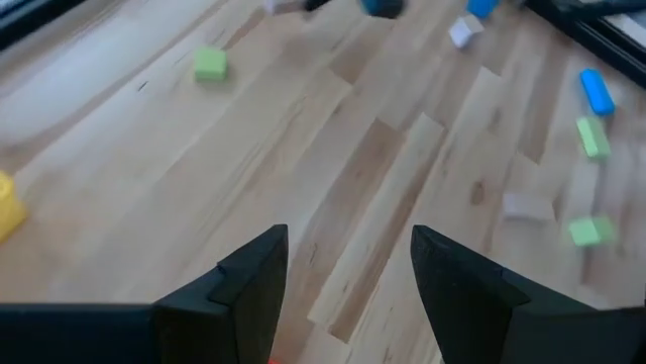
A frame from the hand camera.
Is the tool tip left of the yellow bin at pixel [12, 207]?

no

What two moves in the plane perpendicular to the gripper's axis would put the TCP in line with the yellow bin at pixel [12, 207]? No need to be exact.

Shift 23 cm to the left and 4 cm down.

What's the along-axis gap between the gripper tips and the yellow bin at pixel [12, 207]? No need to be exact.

Close to 11 cm.

